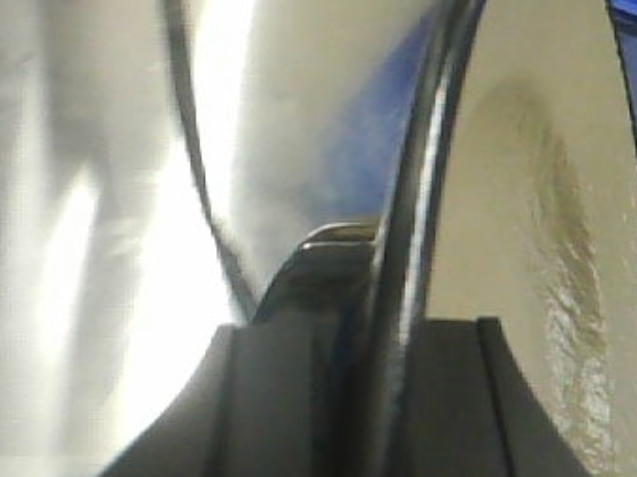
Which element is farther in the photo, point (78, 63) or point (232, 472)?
point (78, 63)

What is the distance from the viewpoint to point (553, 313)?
0.213m

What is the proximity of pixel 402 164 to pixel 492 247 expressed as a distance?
0.274ft

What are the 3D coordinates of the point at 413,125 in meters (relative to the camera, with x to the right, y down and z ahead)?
(0.011, -0.013, 0.107)

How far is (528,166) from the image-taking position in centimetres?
19.4

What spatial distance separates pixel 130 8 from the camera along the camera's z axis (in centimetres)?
47.1

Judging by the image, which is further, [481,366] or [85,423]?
[85,423]

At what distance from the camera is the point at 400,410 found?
91 mm

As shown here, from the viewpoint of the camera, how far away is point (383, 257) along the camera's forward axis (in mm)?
104

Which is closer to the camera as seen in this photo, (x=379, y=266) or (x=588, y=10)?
(x=379, y=266)

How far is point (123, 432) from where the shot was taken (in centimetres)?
35.5

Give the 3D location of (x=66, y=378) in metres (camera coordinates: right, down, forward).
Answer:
(-0.092, 0.051, 0.352)

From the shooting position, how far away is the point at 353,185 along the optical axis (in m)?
0.495

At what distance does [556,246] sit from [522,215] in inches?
0.78

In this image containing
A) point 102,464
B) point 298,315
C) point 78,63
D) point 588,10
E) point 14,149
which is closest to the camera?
point 298,315

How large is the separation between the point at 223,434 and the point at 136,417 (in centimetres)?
27.9

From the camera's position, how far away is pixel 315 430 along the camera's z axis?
0.300ft

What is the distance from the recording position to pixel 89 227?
1.278ft

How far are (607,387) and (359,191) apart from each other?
27.3 centimetres

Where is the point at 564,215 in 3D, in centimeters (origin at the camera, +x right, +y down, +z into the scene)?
(5.7, -0.5, 21.2)

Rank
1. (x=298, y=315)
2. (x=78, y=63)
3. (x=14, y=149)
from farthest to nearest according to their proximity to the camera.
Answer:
(x=78, y=63), (x=14, y=149), (x=298, y=315)

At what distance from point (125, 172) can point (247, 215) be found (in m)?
0.063

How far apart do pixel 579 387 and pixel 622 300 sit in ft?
0.101
